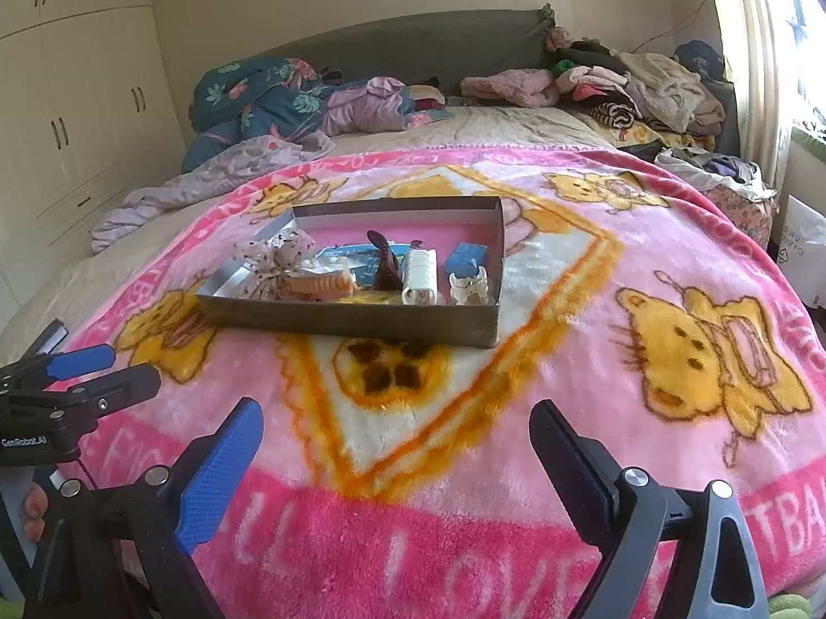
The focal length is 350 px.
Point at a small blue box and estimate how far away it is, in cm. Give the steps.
Location: (460, 265)
Opposite edges: (448, 257), (484, 263)
Apparent size = sqrt((484 - 448)**2 + (263 - 257)**2) = 36 px
Physical size ~ 3.4 cm
Distance = focal length * physical size / apparent size = 350 * 3.4 / 36 = 33.1 cm
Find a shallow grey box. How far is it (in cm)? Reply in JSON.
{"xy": [428, 323], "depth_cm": 26.6}
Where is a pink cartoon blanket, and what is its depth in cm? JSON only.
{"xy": [397, 521], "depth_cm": 17.5}
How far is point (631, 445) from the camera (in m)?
0.17
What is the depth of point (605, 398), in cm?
20.5
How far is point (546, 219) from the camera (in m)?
0.42
